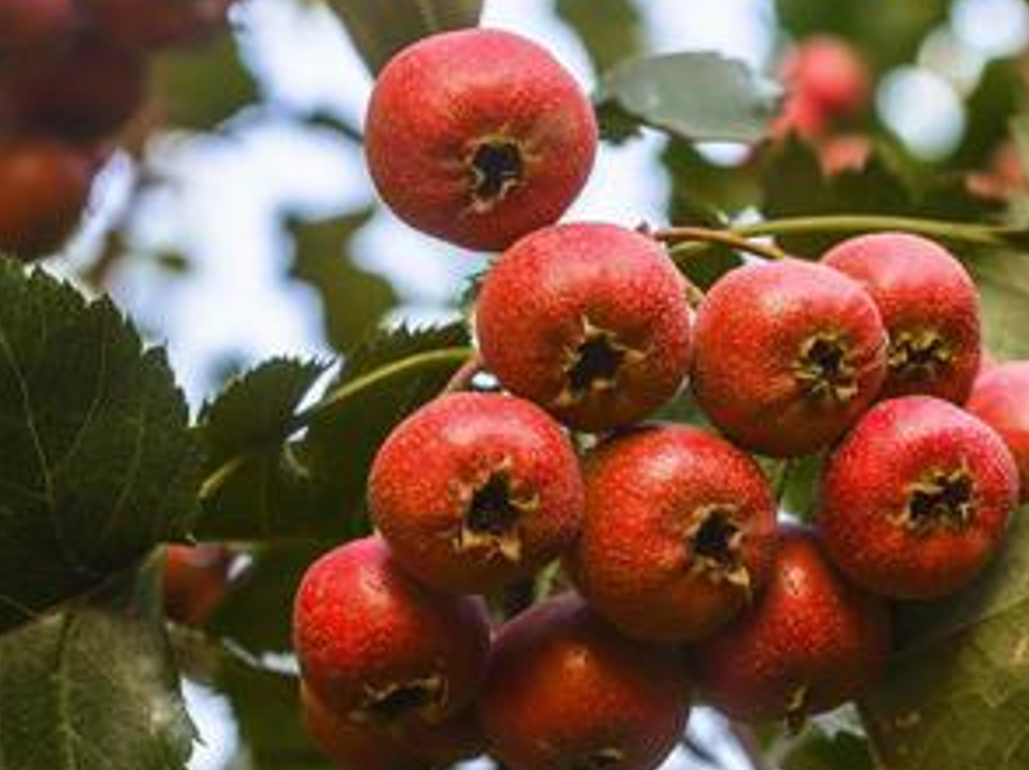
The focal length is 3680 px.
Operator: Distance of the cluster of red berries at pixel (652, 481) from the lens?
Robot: 29.4 centimetres
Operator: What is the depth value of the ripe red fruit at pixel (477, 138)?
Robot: 30.4 centimetres
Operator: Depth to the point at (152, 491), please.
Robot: 31.4 centimetres
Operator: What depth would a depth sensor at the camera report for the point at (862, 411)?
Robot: 30.3 centimetres
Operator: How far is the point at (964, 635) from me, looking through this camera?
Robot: 31.1 centimetres
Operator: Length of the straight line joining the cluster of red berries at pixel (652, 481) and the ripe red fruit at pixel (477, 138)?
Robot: 3.3 centimetres
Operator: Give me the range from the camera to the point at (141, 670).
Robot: 31.5 centimetres
